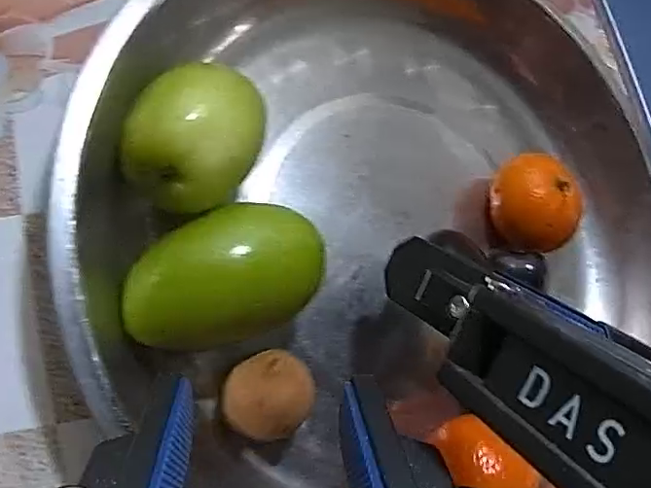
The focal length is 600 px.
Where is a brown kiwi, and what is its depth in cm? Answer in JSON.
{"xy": [268, 392], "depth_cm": 15.6}
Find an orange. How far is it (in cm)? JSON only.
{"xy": [532, 194], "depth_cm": 19.5}
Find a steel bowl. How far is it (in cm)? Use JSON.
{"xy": [403, 67], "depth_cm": 22.2}
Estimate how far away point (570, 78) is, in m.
0.22
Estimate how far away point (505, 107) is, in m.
0.23
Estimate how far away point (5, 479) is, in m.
0.15
